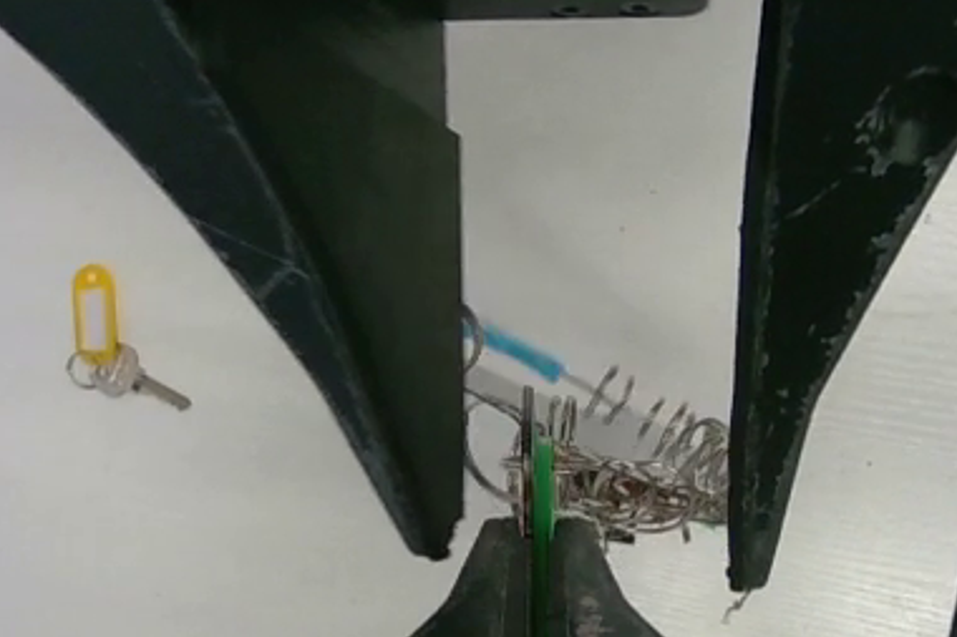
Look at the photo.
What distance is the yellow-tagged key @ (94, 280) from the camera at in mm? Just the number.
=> 475
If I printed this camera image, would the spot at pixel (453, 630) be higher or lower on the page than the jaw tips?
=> lower
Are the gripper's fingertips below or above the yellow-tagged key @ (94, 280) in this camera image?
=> below
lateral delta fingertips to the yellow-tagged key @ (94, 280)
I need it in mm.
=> left by 219
